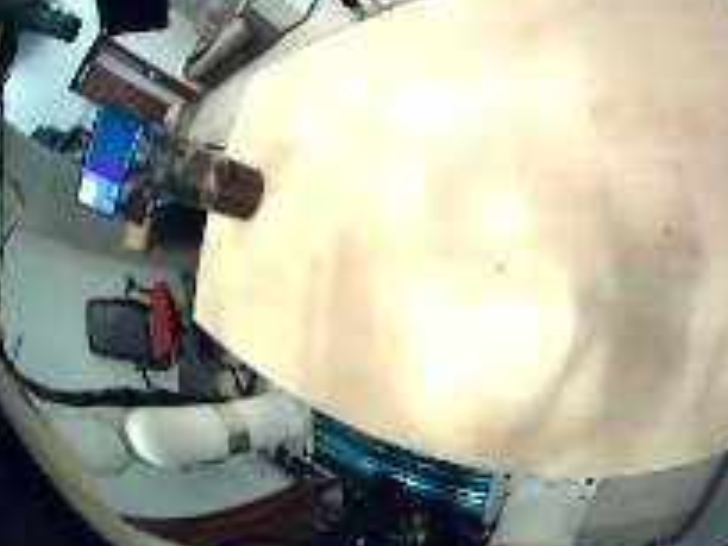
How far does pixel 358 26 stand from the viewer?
426mm

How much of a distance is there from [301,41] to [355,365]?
273.9 centimetres

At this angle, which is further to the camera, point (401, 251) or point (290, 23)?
point (290, 23)

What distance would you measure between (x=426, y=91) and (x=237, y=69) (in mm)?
3699

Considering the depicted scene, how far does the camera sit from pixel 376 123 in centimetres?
38.1

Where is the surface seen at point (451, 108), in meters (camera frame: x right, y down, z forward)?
(0.115, -0.219, 0.302)

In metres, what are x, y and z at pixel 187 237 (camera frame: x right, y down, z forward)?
(-1.604, -0.199, 2.288)

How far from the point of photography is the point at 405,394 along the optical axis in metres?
0.347

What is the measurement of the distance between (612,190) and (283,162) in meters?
0.561

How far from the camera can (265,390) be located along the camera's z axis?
168.8cm

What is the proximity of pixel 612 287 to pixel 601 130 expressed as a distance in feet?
0.574

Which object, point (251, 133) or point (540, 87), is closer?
point (540, 87)

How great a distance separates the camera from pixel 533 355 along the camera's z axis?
0.255 metres

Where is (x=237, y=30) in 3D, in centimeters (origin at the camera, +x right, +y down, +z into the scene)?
(-159.1, -240.8, 203.7)

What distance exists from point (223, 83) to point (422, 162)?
4.062m

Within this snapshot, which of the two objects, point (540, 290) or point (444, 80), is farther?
point (444, 80)

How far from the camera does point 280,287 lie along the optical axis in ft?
1.638

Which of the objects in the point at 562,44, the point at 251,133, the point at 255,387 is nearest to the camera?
the point at 562,44

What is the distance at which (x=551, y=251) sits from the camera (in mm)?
239

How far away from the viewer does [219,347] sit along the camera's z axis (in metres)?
2.135

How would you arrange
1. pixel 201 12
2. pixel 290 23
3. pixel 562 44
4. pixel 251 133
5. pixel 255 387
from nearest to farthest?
pixel 562 44 < pixel 251 133 < pixel 255 387 < pixel 290 23 < pixel 201 12

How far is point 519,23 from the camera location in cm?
22.5

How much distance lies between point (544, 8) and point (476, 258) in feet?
1.280
